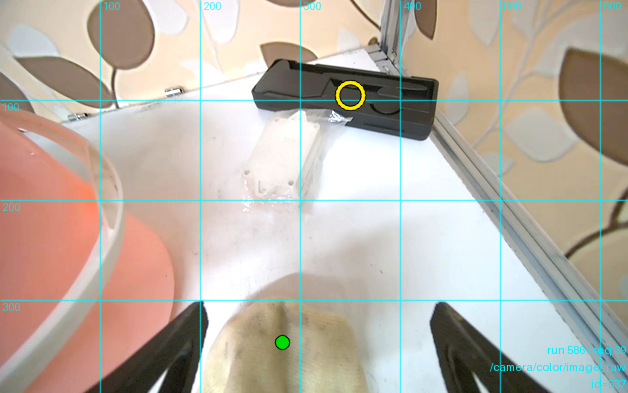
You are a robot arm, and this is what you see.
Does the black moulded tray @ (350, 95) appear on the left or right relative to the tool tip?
Right.
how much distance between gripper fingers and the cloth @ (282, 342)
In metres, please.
0.085 m.
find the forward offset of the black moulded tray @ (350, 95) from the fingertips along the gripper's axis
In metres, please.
0.261 m.
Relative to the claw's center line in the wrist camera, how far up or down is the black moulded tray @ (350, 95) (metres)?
Up 0.066 m.
